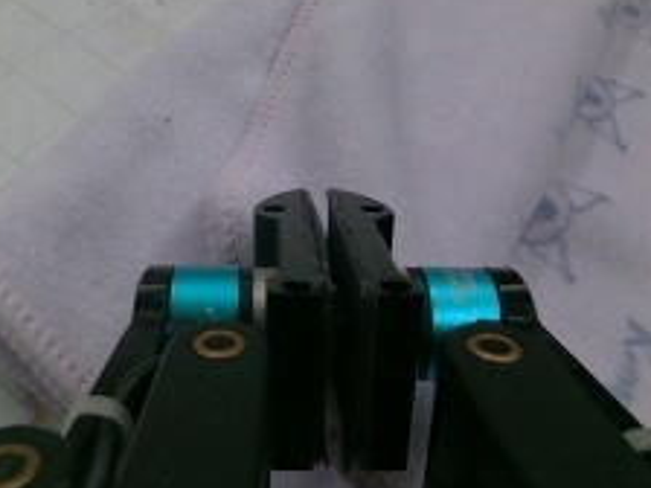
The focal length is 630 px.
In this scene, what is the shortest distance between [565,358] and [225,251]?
0.069 m

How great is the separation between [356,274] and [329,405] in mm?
21

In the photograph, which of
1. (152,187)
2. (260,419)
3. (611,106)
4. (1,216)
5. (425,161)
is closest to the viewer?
(260,419)

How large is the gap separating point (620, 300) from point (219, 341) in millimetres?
121

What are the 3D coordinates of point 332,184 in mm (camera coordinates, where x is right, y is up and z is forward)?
(1, 14, 146)

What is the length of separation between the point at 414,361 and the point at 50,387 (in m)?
0.055

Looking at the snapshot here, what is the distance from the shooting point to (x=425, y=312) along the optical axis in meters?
0.085

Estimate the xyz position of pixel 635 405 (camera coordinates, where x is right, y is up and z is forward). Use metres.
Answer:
(0.066, -0.035, 0.145)

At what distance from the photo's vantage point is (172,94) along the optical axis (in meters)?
0.157

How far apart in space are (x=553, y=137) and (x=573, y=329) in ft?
0.179

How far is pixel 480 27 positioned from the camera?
0.648 feet

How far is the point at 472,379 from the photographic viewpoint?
0.228ft

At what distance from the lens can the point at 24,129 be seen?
151mm

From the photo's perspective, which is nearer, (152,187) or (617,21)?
(152,187)

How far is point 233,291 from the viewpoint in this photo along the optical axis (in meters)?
0.085

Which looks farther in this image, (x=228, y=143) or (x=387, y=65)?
(x=387, y=65)

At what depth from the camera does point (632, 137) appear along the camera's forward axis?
19.4 cm

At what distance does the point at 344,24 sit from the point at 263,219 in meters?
0.099

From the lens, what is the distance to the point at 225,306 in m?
0.084

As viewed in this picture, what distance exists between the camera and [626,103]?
0.202 meters

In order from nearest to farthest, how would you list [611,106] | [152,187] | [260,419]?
[260,419], [152,187], [611,106]

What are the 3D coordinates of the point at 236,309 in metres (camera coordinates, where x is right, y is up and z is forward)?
(-0.012, -0.009, 0.084)

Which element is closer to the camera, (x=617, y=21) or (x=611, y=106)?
(x=611, y=106)
